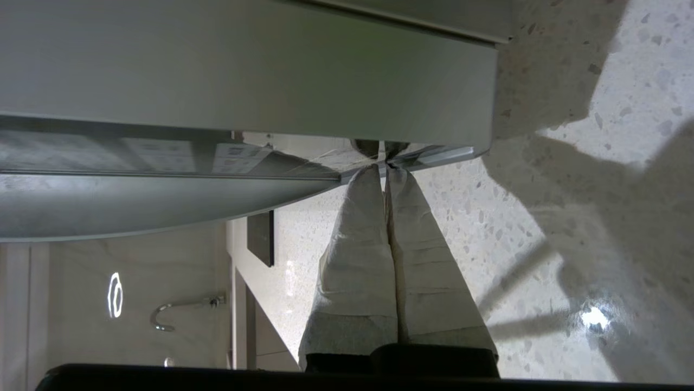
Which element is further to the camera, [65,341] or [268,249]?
[65,341]

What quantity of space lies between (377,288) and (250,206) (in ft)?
0.32

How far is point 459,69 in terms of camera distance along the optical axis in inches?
3.36

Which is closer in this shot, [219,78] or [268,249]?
[219,78]

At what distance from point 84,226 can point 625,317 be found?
0.18m

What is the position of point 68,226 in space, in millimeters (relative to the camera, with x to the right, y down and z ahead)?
(-105, 12, 132)

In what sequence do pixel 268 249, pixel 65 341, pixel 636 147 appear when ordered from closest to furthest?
pixel 636 147, pixel 268 249, pixel 65 341

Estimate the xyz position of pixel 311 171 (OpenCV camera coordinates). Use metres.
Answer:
(-0.015, -0.010, 0.147)

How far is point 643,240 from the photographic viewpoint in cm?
9.1

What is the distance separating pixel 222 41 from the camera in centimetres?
6.4

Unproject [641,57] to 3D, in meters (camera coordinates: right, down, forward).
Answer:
(0.076, -0.036, 0.090)

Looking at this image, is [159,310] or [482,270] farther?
[159,310]

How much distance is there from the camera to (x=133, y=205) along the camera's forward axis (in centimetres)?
14.0

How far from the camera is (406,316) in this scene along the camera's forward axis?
75 mm

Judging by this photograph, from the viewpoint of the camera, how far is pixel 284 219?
0.46m

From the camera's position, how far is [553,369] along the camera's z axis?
11.5cm

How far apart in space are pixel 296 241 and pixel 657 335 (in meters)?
0.34

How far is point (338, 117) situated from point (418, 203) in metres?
0.04

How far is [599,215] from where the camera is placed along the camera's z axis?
0.330 ft

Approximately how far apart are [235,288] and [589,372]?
50.54 inches

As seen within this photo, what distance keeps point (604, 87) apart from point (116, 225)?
0.574 ft

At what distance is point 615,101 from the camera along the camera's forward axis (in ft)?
0.31

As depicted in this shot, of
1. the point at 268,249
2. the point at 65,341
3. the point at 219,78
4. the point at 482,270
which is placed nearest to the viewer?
the point at 219,78
